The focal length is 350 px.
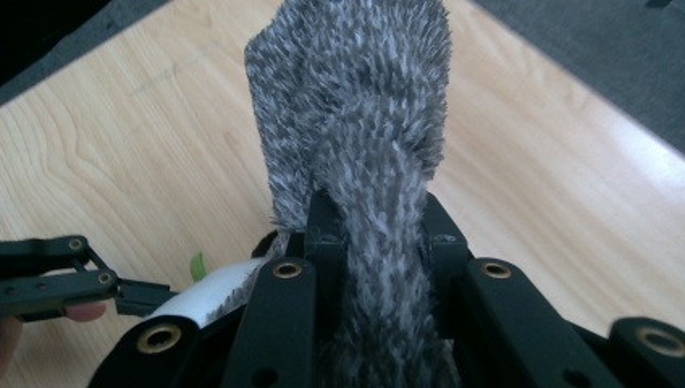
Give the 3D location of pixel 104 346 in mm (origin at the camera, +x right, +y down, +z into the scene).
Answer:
(-164, 106, 241)

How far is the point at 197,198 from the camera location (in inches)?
10.74

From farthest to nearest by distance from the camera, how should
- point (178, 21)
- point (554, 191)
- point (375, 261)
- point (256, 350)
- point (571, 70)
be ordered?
point (571, 70), point (178, 21), point (554, 191), point (375, 261), point (256, 350)

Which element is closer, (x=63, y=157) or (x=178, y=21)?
(x=63, y=157)

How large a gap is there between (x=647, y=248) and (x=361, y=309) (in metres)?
0.266

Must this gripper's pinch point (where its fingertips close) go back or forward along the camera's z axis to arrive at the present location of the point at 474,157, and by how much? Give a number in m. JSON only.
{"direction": "forward", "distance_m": 0.158}

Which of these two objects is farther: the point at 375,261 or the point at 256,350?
the point at 375,261

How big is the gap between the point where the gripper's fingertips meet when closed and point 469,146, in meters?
0.190

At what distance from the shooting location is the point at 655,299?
229 mm

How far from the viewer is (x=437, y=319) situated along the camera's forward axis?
7.6cm

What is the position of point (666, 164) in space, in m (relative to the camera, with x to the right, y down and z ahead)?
(0.241, -0.022, 0.259)

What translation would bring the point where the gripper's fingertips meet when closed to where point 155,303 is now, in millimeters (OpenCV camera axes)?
(-101, 48, 60)

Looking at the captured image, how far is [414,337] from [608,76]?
1.288 metres

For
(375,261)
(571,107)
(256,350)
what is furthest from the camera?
(571,107)

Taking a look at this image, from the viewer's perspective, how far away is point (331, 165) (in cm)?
8.6

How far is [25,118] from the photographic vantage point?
30.8 centimetres

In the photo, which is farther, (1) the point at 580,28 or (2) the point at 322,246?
(1) the point at 580,28

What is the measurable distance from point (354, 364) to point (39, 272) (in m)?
0.175

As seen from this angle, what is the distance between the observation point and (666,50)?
41.18 inches

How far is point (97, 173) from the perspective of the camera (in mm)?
285

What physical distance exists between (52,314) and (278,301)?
180 millimetres

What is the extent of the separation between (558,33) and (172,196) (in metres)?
1.260

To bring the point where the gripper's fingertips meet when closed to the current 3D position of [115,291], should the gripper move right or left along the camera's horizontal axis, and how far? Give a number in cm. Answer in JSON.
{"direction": "left", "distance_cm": 11.7}

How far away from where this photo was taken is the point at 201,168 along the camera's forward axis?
11.06 inches

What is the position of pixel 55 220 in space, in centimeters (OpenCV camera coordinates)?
(-22.5, 2.1, 27.4)

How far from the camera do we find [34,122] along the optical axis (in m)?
0.306

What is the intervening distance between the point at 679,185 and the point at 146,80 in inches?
17.14
